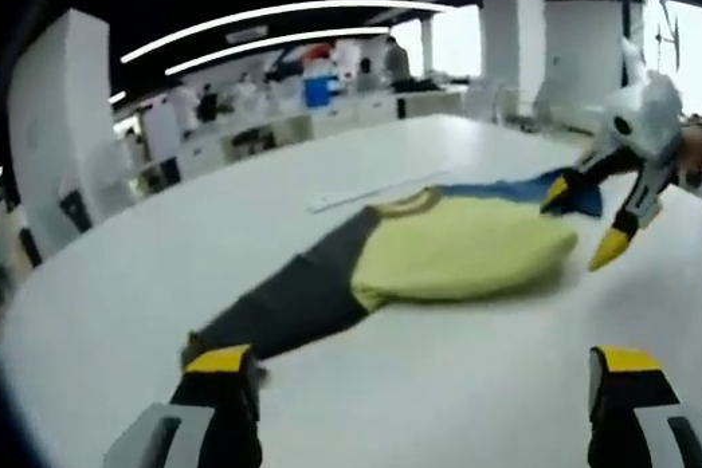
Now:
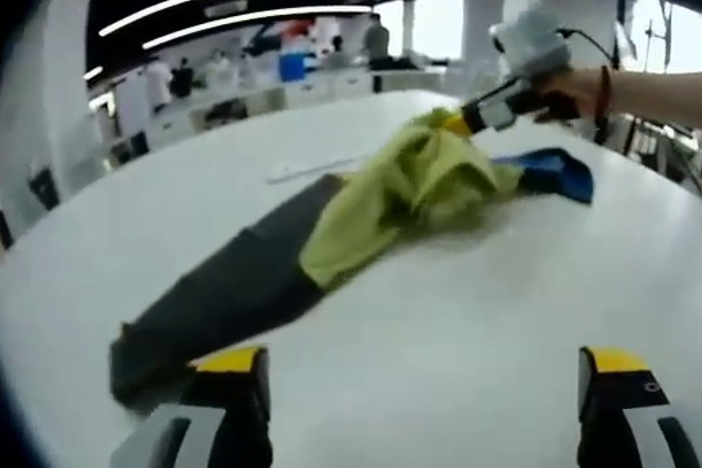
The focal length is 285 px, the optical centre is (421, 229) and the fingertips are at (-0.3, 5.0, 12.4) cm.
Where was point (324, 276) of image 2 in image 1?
[369, 299]
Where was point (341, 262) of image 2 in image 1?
[386, 285]
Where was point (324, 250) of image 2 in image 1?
[370, 274]
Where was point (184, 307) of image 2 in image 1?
[245, 324]
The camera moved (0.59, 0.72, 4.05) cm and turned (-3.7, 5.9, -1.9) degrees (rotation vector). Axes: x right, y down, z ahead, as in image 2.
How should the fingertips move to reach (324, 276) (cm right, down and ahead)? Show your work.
Match in image 1: (369, 299)
Lens distortion: too large to triangulate
Depth ≈ 21.5 cm
Right of the camera ≈ -7.7 cm
Down from the camera ≈ 3.8 cm
Offset = (right, down, depth) - fingertips = (-7.7, 3.8, 21.5) - (-0.3, 5.0, 12.4) = (-7.4, -1.2, 9.1) cm
Between the fingers? no
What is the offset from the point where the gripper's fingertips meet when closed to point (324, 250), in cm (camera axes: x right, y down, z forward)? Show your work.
Match in image 1: (370, 274)
Lens distortion: too large to triangulate
Depth ≈ 22.9 cm
Right of the camera ≈ -8.1 cm
Down from the camera ≈ 1.7 cm
Offset = (right, down, depth) - fingertips = (-8.1, 1.7, 22.9) - (-0.3, 5.0, 12.4) = (-7.8, -3.3, 10.5) cm
Between the fingers? no
